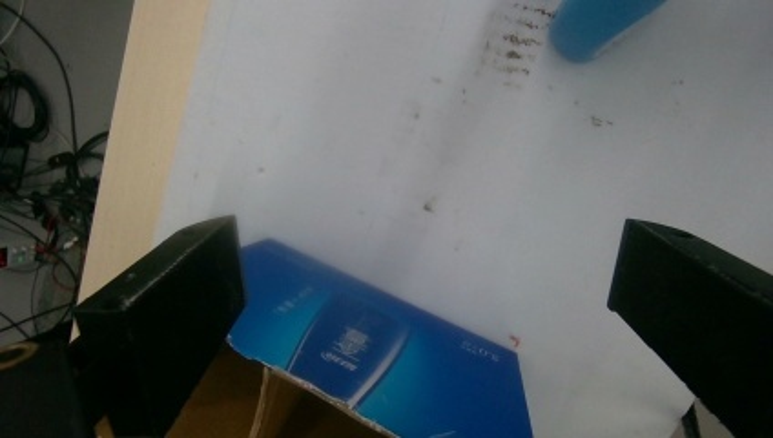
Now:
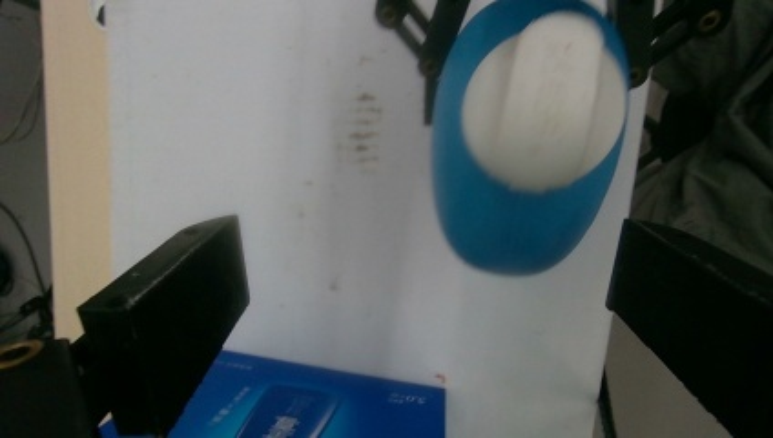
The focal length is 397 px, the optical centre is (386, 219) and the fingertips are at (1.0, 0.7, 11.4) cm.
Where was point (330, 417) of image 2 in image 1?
[402, 346]
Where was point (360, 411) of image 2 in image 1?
[431, 350]
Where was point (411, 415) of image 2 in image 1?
[483, 370]
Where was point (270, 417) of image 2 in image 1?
[340, 324]
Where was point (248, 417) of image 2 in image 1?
[315, 318]
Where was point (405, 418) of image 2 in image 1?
[477, 373]
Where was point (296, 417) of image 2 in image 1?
[366, 333]
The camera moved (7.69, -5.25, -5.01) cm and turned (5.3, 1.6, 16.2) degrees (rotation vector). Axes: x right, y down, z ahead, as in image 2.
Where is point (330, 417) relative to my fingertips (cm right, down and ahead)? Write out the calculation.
Match in image 1: (402, 346)
Lens distortion: small
With the camera's turn undone = (402, 346) rotated by (-5.3, -1.6, -16.2) degrees = (433, 379)
Parallax in x = 433 - 330 = 103 px
Pixels from centre = 433 - 386 = 47 px
Depth = (focal length * move right - pixels from centre * move ahead) / parallax = (397 * 7.69 - 47 * (-5.01)) / 103 = (3052.93 - (-235.47)) / 103 = 3288.4 / 103 = 31.9 cm
Right of the camera = (x - centre x) * depth / focal length = (330 - 386) * 31.9 / 397 = -4.5 cm
Down from the camera = (y - centre y) * depth / focal length = (417 - 219) * 31.9 / 397 = 15.9 cm
Offset = (right, down, depth) - fingertips = (-4.5, 15.9, 31.9) - (1.0, 0.7, 11.4) = (-5.5, 15.2, 20.5) cm
Is that point where the fingertips would close? no
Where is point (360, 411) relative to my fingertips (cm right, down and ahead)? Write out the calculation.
Match in image 1: (431, 350)
Lens distortion: small
With the camera's turn undone = (431, 350) rotated by (-5.3, -1.6, -16.2) degrees = (462, 374)
Parallax in x = 462 - 360 = 102 px
Pixels from centre = 462 - 386 = 76 px
Depth = (focal length * move right - pixels from centre * move ahead) / parallax = (397 * 7.69 - 76 * (-5.01)) / 102 = (3052.93 - (-380.76)) / 102 = 3433.69 / 102 = 33.7 cm
Right of the camera: about -2.3 cm
Down from the camera: about 16.4 cm
Offset = (right, down, depth) - fingertips = (-2.3, 16.4, 33.7) - (1.0, 0.7, 11.4) = (-3.3, 15.7, 22.3) cm
Is that point where the fingertips would close? no
